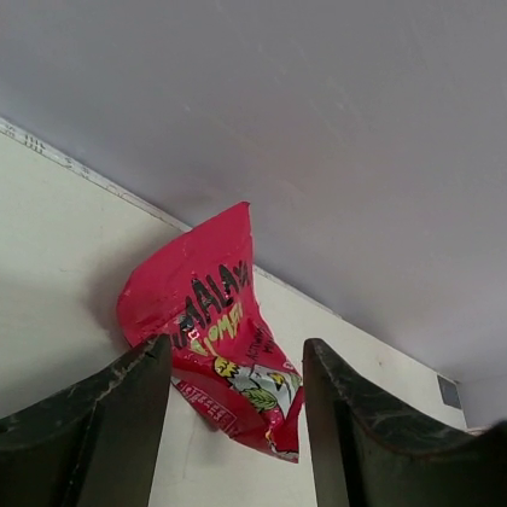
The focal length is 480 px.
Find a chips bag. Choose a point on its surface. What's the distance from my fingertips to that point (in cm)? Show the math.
Where the fingertips would meet: pixel (233, 347), depth ≈ 14.9 cm
Chips bag: pixel (191, 292), depth ≈ 17.6 cm
Ahead = object depth - fingertip depth = 17.6 - 14.9 = 2.7 cm
Right of the fingertips ≈ -1.7 cm
Down from the fingertips ≈ -1.7 cm
Total distance = sqrt(ahead^2 + right^2 + down^2) = sqrt(2.7^2 + (-1.7)^2 + (-1.7)^2) = 3.6 cm
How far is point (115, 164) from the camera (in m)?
0.179
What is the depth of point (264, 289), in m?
0.250
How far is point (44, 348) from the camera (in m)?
0.130
